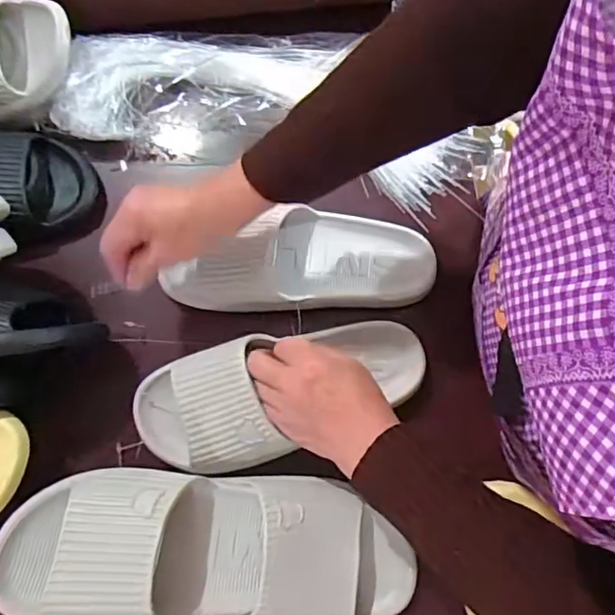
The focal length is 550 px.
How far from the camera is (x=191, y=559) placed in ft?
1.404

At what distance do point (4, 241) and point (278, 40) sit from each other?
0.332 metres

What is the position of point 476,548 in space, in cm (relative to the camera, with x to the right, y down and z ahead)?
(10.6, 15.1, 34.6)

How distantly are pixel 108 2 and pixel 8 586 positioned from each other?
0.529 metres

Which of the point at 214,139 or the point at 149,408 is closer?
the point at 149,408

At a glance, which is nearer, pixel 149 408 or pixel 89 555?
pixel 89 555

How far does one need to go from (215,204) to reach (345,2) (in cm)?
33.2

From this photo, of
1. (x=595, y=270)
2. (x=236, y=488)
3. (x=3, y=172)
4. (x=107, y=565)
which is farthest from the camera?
(x=3, y=172)

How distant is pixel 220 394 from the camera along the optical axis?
46.4cm

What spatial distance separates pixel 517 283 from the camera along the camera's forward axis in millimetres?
266

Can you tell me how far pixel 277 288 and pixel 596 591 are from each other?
1.061 ft

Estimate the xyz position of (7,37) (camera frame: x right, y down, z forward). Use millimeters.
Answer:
(-290, -262, 536)

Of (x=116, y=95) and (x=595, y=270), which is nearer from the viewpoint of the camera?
(x=595, y=270)

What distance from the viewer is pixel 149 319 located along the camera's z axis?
1.727 feet

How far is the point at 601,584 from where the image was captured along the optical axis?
0.290m

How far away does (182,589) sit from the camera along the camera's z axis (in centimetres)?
41.7

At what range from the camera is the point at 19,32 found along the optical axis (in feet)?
1.767

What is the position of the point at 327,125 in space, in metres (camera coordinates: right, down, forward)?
(0.014, -0.126, 0.373)

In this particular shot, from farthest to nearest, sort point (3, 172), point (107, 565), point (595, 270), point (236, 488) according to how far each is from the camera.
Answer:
point (3, 172)
point (236, 488)
point (107, 565)
point (595, 270)

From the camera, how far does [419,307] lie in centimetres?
51.1

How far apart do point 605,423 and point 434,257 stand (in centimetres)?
31.0

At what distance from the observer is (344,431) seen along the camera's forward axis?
1.353 feet

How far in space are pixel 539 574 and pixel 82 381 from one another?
0.392 metres
